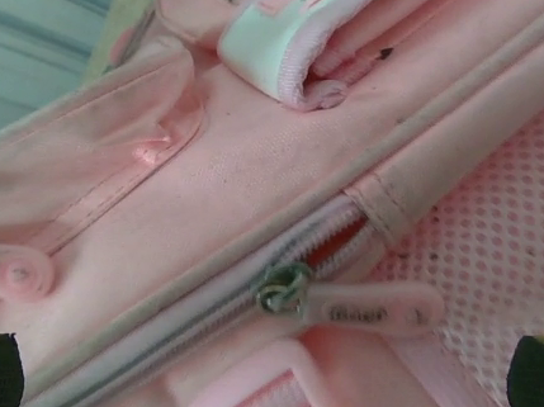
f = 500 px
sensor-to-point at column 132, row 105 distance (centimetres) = 14.0
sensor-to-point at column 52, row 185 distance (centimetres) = 13.6
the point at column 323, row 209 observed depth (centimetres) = 11.7
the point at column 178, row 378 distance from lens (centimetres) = 12.4
